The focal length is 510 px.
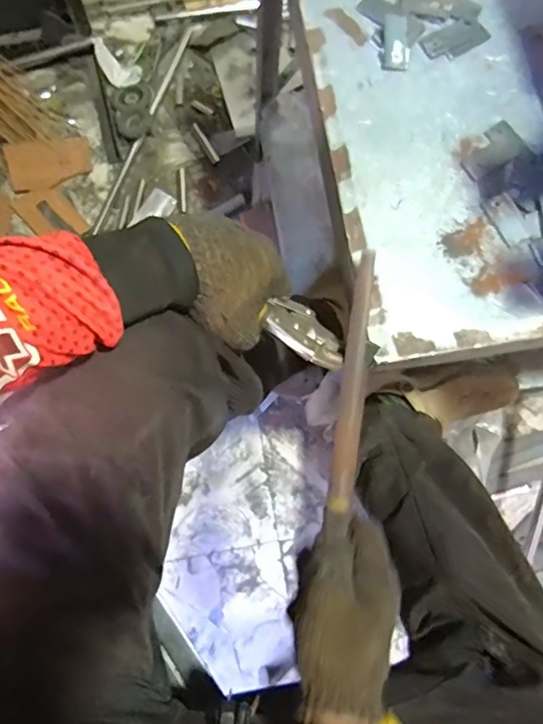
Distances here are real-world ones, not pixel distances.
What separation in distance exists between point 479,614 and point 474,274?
0.987 ft

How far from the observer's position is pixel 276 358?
1.810ft

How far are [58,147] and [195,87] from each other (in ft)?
0.992

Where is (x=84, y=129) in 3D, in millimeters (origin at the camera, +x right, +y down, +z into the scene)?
(-373, -463, 1018)

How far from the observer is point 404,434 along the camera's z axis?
68.5 cm

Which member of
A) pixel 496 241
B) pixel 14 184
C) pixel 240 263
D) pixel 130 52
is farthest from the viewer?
pixel 130 52

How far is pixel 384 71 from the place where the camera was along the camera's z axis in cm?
48.8

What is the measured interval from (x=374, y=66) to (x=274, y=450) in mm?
621

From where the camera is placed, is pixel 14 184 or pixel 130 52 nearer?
pixel 14 184

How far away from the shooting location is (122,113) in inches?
40.21

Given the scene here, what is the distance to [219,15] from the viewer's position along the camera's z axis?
108.0 cm

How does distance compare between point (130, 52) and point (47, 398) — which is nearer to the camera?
point (47, 398)

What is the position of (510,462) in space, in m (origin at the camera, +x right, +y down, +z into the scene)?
(0.432, 0.181, 0.923)

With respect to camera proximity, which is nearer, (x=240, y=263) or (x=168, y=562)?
(x=240, y=263)

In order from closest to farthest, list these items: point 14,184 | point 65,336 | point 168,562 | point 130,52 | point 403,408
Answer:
point 65,336, point 403,408, point 168,562, point 14,184, point 130,52

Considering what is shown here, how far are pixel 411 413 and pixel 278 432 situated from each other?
0.287 m

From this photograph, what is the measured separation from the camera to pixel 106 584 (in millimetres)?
349

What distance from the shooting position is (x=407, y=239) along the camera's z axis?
449 mm

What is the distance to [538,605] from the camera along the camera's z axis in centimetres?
50.4

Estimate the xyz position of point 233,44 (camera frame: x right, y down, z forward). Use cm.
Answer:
(-8.0, -66.4, 106.9)

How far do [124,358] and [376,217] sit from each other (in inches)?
9.95

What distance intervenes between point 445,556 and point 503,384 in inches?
11.98

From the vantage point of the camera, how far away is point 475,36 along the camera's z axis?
1.619 feet
